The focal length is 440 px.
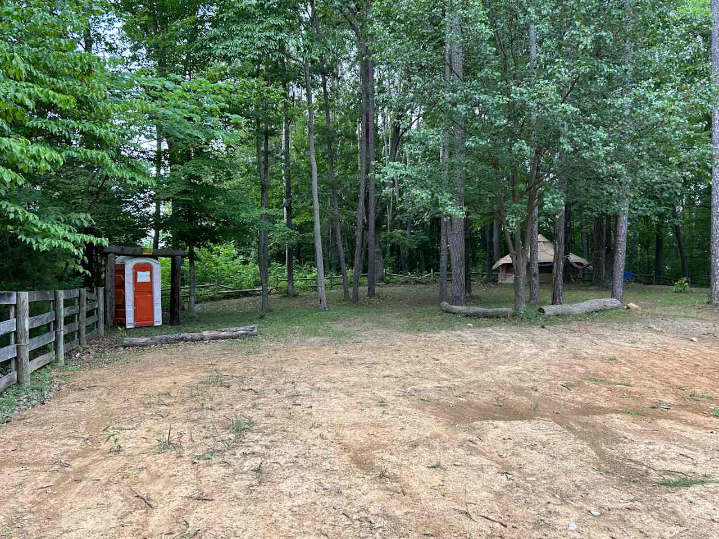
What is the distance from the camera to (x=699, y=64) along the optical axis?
1259cm

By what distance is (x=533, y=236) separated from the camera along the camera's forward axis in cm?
1299

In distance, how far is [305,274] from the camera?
23.1 m

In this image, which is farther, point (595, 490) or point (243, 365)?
point (243, 365)

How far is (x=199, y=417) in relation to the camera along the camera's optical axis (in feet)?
13.2

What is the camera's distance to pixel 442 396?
461cm

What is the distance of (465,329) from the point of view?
9.27 m

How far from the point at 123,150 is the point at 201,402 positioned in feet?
22.0

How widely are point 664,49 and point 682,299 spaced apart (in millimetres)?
8950

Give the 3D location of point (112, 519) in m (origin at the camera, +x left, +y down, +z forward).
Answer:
(1.34, 1.36, 2.39)

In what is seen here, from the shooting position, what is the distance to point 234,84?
1050 centimetres

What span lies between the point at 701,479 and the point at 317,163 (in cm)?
1809

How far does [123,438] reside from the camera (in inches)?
140

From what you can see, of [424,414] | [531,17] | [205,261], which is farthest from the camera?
[205,261]

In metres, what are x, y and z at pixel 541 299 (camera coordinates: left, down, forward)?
(-6.41, 1.06, 15.51)

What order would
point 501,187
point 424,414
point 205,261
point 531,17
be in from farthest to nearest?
1. point 205,261
2. point 501,187
3. point 531,17
4. point 424,414

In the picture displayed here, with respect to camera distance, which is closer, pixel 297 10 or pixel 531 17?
pixel 531 17

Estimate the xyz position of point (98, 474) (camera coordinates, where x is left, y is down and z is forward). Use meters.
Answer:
(1.74, 1.36, 2.92)

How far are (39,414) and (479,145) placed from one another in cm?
833

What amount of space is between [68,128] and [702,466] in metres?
7.14

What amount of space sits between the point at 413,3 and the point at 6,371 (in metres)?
9.72

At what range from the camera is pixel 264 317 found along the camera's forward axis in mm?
12328

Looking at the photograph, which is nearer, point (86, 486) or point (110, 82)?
point (86, 486)
